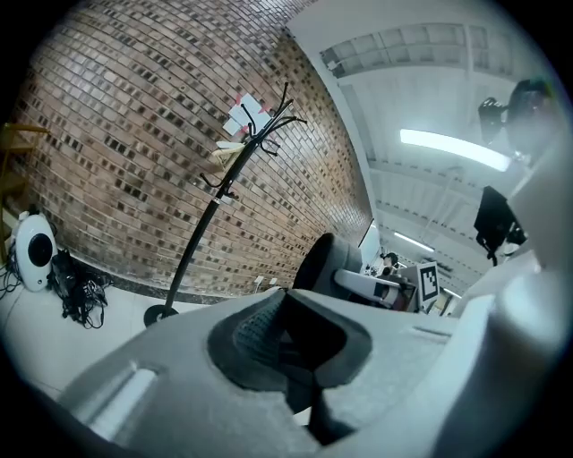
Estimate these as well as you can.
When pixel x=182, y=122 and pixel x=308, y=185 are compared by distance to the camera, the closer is pixel x=182, y=122.
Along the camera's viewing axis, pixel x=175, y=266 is 82.9 centimetres out.
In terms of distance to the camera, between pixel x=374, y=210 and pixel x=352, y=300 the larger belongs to pixel x=374, y=210.
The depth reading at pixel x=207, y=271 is 101.4 centimetres.
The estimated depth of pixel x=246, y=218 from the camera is 107.6 centimetres.
